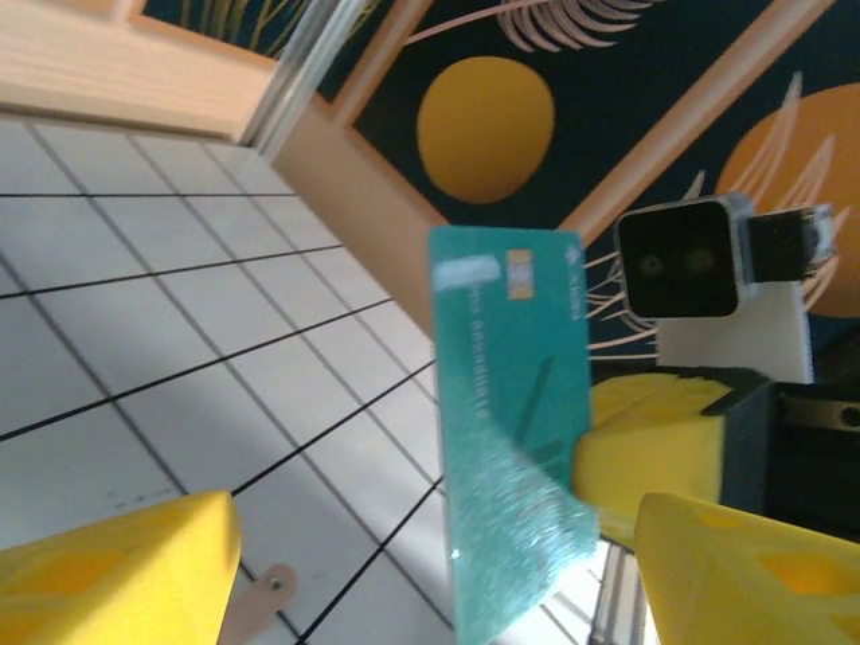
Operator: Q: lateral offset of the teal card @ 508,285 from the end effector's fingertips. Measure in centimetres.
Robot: Approximately 1.6 centimetres to the right.
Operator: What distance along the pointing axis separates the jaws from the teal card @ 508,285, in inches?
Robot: Looks like 1.4 inches.
